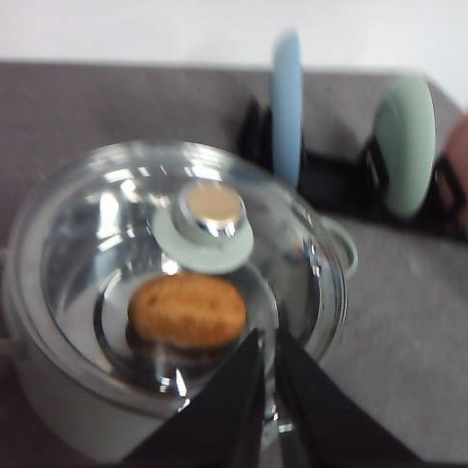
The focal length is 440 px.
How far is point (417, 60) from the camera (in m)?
1.060
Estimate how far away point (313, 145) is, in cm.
73.7
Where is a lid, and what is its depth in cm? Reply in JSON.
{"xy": [139, 212], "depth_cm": 39.3}
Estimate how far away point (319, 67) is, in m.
0.925
